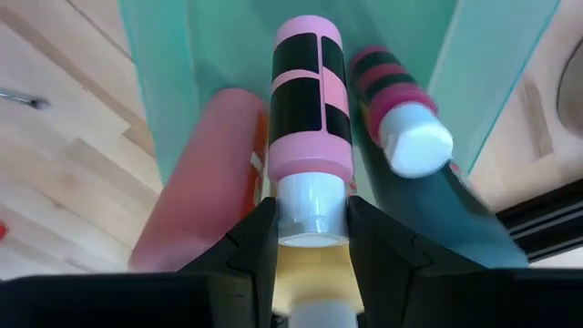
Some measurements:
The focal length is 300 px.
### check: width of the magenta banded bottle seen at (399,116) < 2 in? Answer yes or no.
yes

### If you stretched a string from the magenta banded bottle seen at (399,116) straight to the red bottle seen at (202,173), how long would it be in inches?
roughly 4 in

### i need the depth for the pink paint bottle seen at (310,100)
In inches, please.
roughly 4 in

